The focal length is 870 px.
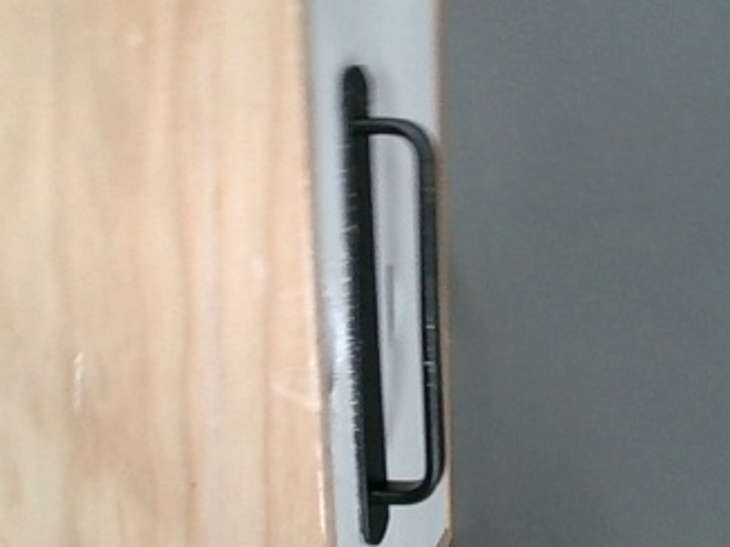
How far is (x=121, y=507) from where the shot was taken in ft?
1.191

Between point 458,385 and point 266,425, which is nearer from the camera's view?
point 266,425

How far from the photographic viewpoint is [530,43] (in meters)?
0.489

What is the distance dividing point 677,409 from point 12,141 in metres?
0.371

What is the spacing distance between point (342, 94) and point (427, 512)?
0.842ft

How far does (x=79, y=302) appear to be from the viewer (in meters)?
0.353

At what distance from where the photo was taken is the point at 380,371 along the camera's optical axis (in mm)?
383

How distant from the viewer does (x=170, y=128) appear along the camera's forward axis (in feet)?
1.079

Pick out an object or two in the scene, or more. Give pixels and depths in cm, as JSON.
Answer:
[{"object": "handle", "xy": [431, 318], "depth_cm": 36.8}]

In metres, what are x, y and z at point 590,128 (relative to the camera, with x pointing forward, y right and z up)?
(0.486, 0.129, 0.083)

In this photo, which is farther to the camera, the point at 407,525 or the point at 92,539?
the point at 407,525

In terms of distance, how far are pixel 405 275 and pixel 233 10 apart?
14.3cm

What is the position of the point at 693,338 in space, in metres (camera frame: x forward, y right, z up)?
(0.484, 0.192, -0.038)

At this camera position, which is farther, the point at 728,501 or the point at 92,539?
the point at 728,501

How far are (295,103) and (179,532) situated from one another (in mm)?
176

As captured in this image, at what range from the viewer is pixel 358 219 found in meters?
0.358

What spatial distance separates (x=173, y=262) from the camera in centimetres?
33.8

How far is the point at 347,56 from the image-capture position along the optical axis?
13.88 inches
